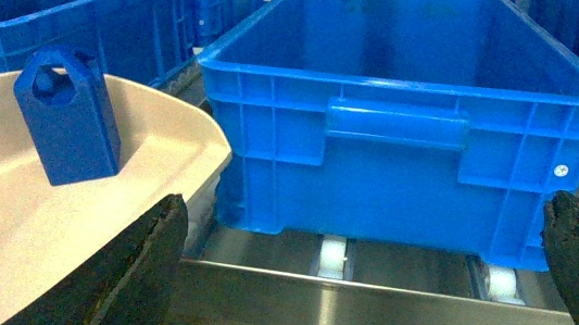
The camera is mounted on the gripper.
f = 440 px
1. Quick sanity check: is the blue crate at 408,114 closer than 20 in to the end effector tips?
Yes
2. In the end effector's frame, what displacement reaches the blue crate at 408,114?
2.0 in right; 3.4 in down; 7.7 in forward
